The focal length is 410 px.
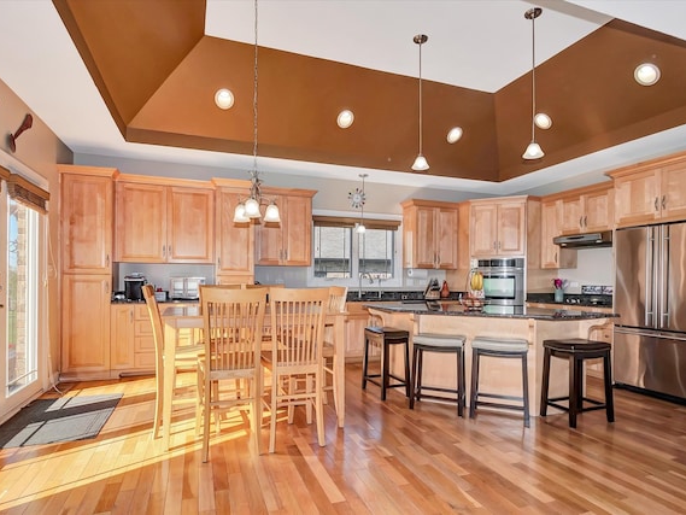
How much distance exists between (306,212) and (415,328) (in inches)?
95.6

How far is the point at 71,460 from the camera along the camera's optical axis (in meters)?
2.68

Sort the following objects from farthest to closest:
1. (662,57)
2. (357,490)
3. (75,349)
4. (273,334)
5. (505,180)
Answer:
1. (505,180)
2. (75,349)
3. (662,57)
4. (273,334)
5. (357,490)

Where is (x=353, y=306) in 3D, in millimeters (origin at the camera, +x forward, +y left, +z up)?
(5699, -148, -690)

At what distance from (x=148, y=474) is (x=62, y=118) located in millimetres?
3435

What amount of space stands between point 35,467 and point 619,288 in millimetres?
5553

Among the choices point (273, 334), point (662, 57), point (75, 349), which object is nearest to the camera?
point (273, 334)

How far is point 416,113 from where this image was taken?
204 inches

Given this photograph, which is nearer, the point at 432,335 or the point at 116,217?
the point at 432,335

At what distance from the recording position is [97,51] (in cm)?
319

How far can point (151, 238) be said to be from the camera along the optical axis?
4.98 metres

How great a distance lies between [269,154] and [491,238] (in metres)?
3.52

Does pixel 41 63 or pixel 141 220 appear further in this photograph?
pixel 141 220

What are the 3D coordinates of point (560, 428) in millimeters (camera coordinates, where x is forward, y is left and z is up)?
(3358, -1767, -1396)

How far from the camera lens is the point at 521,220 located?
6.06m

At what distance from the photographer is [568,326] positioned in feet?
12.6

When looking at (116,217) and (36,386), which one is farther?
(116,217)

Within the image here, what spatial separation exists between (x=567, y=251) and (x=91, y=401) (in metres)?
6.16

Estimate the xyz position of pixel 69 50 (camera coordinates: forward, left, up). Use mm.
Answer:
(2775, 1883, 1425)

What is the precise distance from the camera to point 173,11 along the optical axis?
3427 mm

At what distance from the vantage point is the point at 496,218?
6219 mm

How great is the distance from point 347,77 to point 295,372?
3256 millimetres

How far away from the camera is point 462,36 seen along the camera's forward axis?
387 cm
